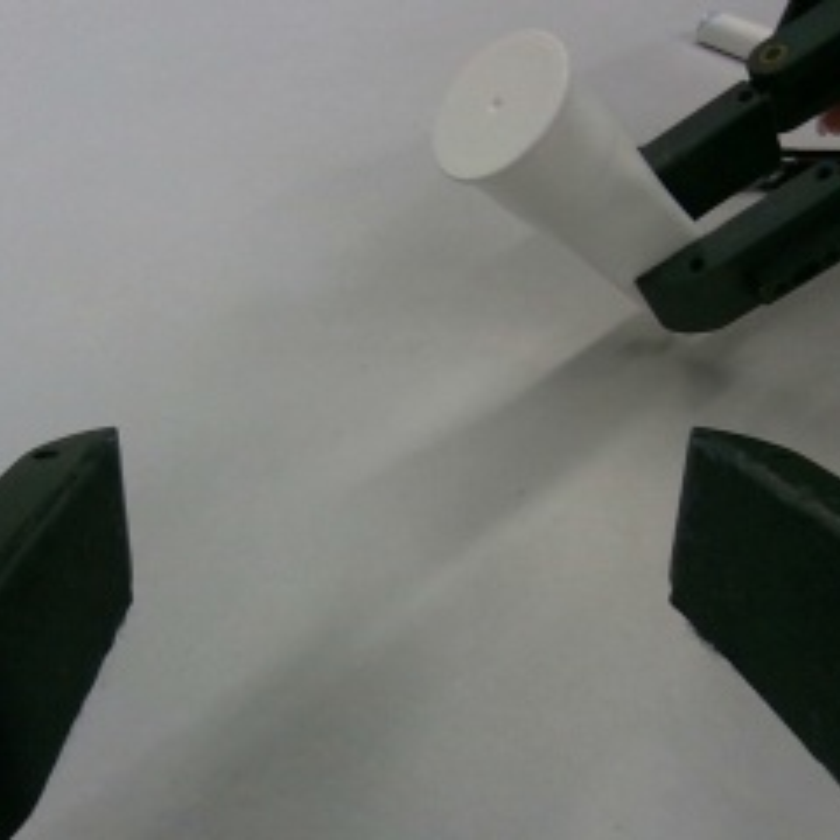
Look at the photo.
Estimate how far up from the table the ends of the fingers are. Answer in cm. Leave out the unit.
5
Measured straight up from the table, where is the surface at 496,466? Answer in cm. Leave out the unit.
0
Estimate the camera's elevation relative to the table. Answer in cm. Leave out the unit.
14
